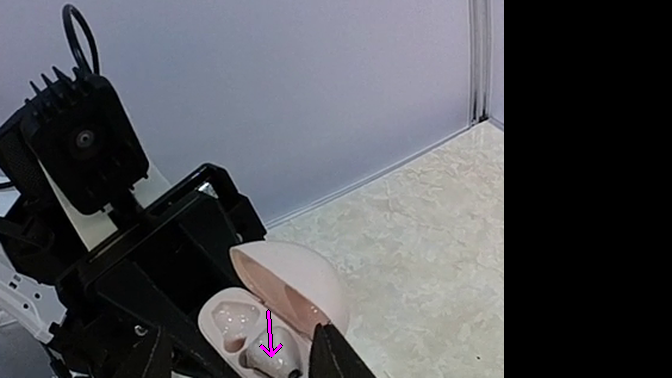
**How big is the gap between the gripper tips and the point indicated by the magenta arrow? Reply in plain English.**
1.1 centimeters.

